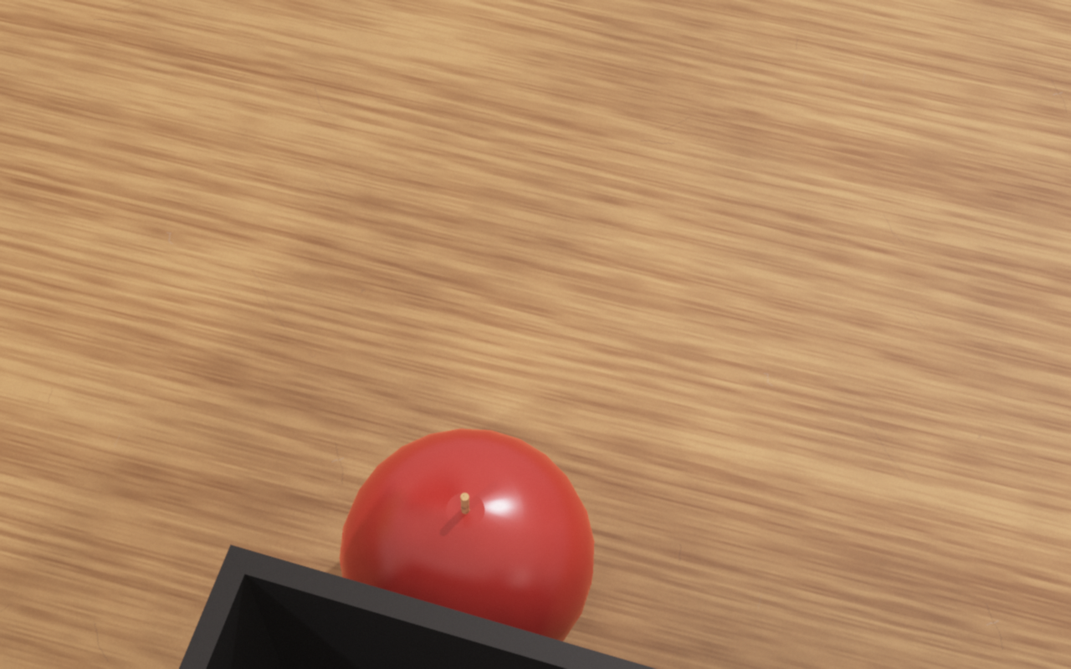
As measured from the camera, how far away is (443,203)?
614 mm

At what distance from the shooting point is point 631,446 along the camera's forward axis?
565 mm

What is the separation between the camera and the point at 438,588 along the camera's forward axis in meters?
0.47

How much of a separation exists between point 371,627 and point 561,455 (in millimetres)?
155

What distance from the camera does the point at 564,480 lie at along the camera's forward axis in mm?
497

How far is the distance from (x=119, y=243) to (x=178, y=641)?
0.16 m

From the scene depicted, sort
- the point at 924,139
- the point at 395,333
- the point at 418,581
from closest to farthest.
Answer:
the point at 418,581 < the point at 395,333 < the point at 924,139

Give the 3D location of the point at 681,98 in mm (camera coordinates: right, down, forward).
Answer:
(59, -96, 641)

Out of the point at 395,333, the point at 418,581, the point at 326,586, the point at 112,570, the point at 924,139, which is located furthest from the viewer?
the point at 924,139

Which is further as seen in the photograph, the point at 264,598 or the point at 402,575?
the point at 402,575

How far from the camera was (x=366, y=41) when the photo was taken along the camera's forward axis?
2.139 ft

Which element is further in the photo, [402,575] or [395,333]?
[395,333]

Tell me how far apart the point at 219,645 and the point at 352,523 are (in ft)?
0.29

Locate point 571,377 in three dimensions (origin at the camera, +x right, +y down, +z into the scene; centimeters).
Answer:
(1.3, 1.6, 57.8)

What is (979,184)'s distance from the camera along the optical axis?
62.3cm

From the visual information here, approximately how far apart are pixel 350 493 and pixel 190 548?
0.06 meters

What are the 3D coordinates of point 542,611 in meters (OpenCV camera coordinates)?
(0.002, 0.083, 0.475)

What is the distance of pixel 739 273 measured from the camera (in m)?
0.60

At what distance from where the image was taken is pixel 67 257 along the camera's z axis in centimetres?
59.9

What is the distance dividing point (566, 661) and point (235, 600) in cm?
8.7

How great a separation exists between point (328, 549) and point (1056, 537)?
25.3 centimetres

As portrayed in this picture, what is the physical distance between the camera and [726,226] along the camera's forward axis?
2.006 feet
